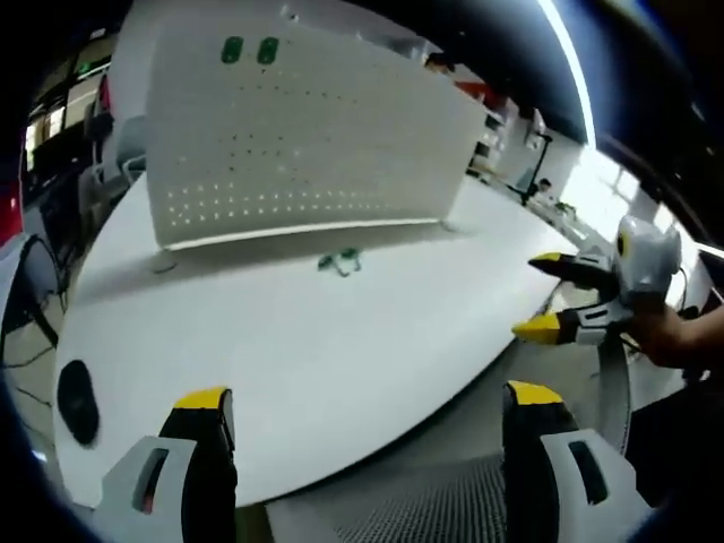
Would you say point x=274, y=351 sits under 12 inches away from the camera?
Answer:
Yes
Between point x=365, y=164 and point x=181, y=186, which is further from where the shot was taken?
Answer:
point x=365, y=164
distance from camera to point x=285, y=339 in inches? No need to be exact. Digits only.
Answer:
10
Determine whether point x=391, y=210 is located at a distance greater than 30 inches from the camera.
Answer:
No
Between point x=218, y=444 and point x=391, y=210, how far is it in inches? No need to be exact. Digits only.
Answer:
21
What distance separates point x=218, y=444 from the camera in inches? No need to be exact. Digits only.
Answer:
2
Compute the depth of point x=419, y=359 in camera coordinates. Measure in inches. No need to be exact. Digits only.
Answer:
11
